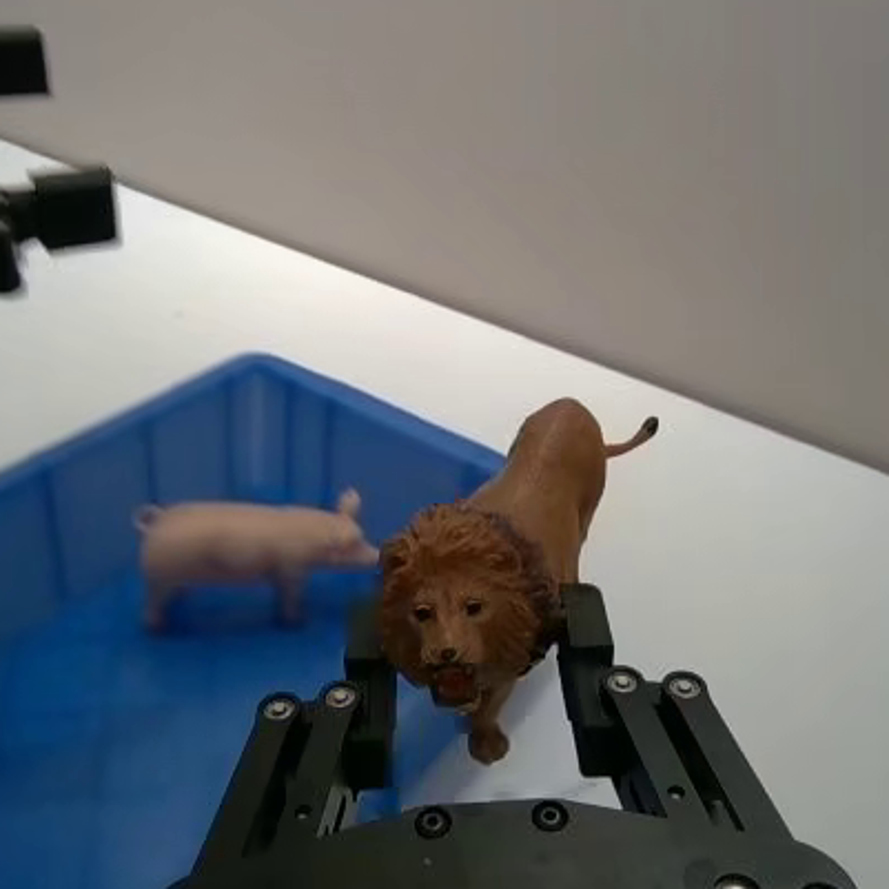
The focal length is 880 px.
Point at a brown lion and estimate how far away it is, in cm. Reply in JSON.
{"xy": [499, 553], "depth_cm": 15.9}
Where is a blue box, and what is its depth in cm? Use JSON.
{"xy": [36, 530], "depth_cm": 32.1}
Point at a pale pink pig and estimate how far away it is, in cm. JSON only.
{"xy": [249, 548], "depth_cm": 33.3}
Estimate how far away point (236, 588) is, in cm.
36.5
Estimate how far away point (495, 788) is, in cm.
30.3
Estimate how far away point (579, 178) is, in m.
0.541
